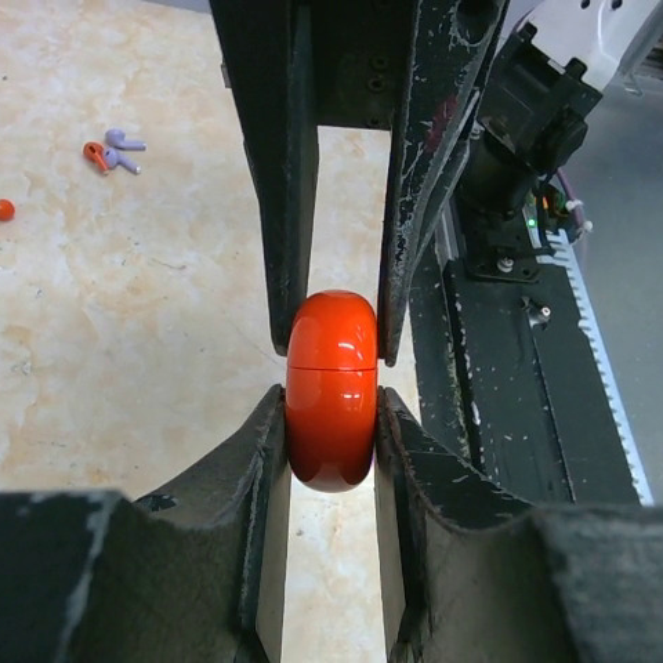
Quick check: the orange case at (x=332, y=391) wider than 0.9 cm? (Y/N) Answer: Y
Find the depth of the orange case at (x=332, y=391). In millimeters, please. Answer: I'd estimate 113 mm.
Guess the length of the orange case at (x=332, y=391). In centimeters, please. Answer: It's 4.6 cm long.
